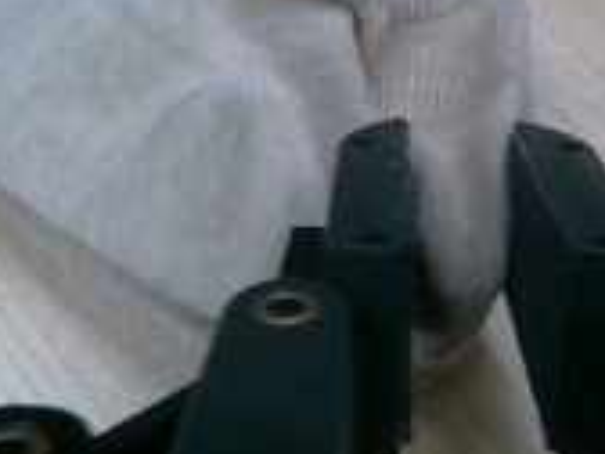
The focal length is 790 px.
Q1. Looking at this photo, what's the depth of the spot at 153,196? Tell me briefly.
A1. Depth: 4.4 inches.

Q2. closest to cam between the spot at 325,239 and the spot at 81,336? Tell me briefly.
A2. The spot at 325,239 is nearer.

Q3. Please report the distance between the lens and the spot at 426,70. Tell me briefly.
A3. 4.8 inches.

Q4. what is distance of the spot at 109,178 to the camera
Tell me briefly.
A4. I'd estimate 4.5 inches.

